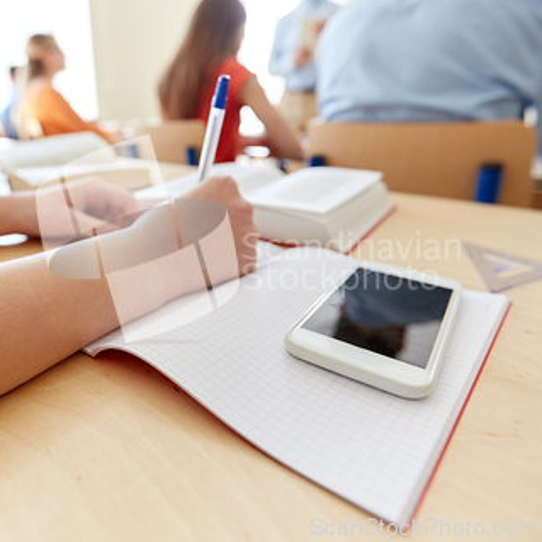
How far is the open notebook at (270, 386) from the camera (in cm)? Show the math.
Opposite edges: (84, 348), (414, 513)
Actual span parallel to the image plane ≈ 23.3 cm
Span in pixels = √((414 - 84)² + (513 - 348)²) = 369 px
Focal length ≈ 390 px
Distance from the camera = focal length × actual span / span in pixels = 390 × 23.3 / 369 = 24.6 cm
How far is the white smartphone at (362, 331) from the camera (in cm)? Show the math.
Opposite edges: (286, 333), (436, 381)
Actual span parallel to the image plane ≈ 11.7 cm
Span in pixels = √((436 - 286)² + (381 - 333)²) = 157 px
Distance from the camera = focal length × actual span / span in pixels = 390 × 11.7 / 157 = 29.1 cm
